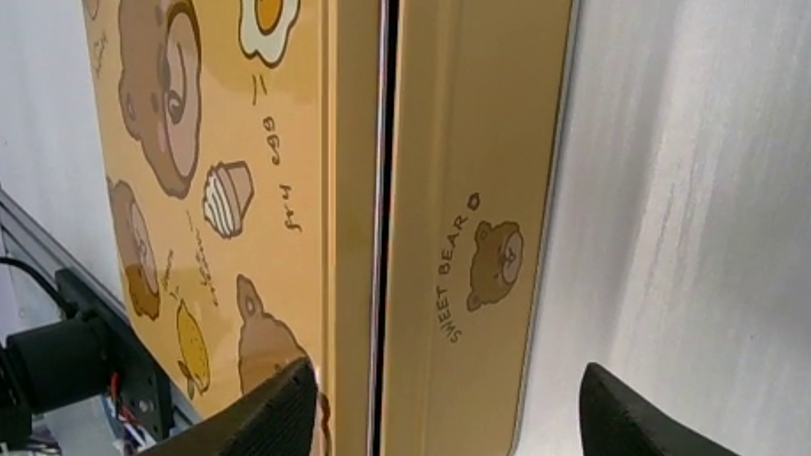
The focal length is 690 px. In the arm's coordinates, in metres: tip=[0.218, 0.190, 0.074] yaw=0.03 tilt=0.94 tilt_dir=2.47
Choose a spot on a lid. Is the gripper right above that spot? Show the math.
Lid: at (237, 53)
Going straight down, the gripper lands at: (610, 309)
Offset right in the image ≈ -0.063 m
Offset up in the image ≈ 0.066 m
Image right, in the arm's axes = (cos(yaw), sin(yaw)) = (cos(0.03), sin(0.03)) = (1.000, 0.030)
Image up, in the arm's axes = (-sin(yaw), cos(yaw)) = (-0.030, 1.000)
Move = offset right · image right + offset up · image up = -0.063 · (1.000, 0.030) + 0.066 · (-0.030, 1.000) = (-0.065, 0.064) m
New position = tip + move = (0.218, 0.190) + (-0.065, 0.064) = (0.153, 0.254) m
Length of the move = √((-0.065)² + 0.064²) = 0.091 m
Lined up (within 0.02 m)? 0.091 ≥ 0.02, so no
